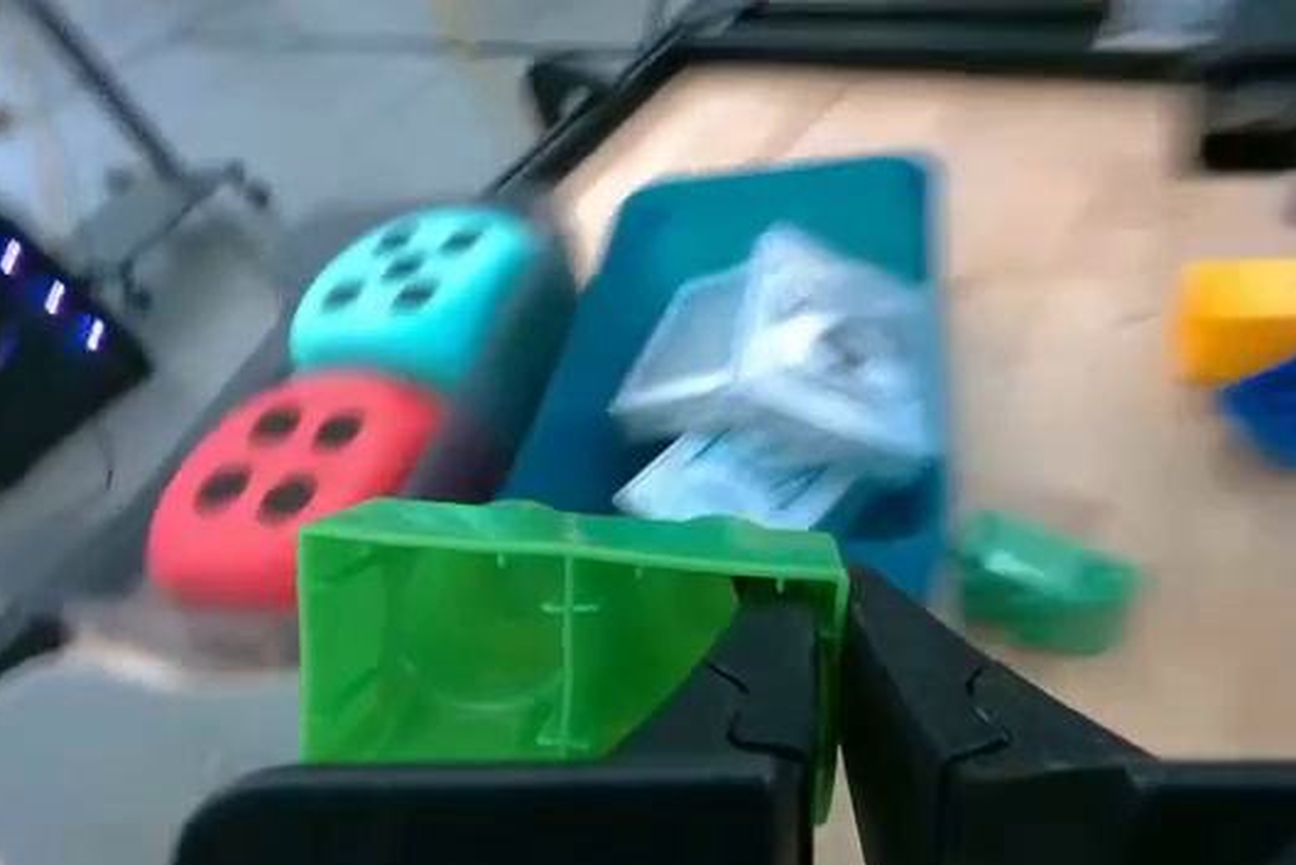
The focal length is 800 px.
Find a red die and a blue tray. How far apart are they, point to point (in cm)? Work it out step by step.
Red die: at (319, 444), depth ≈ 23.9 cm
Blue tray: at (858, 199), depth ≈ 31.9 cm
Difference across the image ≈ 20.2 cm
Depth difference = 31.9 − 23.9 = 8.0 cm
Distance = √(difference across the image² + depth difference²) = √(20.2² + 8.0²) = 21.7 cm
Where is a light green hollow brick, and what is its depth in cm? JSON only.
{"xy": [493, 653], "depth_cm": 9.9}
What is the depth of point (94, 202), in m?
2.51
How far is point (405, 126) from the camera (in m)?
2.81
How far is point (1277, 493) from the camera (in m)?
0.26
